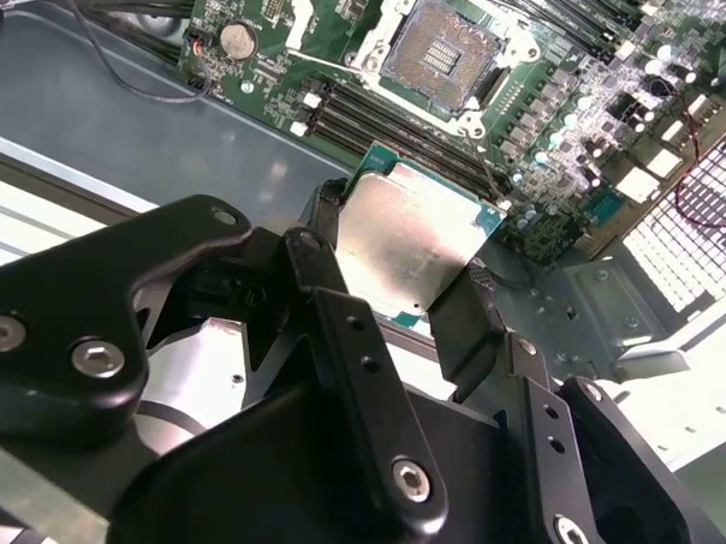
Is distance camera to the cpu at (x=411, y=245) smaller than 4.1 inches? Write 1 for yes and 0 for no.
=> 0
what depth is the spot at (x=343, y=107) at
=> around 30.7 centimetres
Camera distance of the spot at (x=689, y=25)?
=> around 27.7 centimetres
